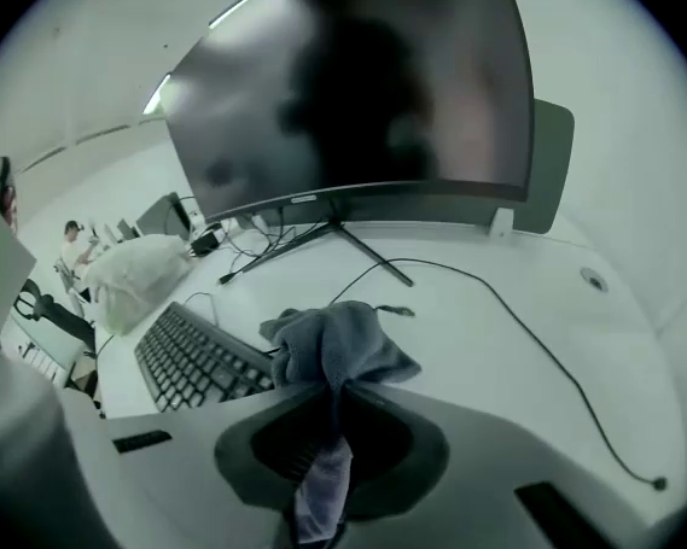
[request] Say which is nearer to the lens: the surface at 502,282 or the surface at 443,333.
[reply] The nearer one is the surface at 443,333.
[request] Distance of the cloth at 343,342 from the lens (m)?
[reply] 0.102 m, roughly.
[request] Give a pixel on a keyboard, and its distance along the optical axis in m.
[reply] 191,361, 0.173 m
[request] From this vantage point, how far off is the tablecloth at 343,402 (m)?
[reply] I can't see the tablecloth here.
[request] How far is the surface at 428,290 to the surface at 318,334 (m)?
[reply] Around 0.176 m, point to point.
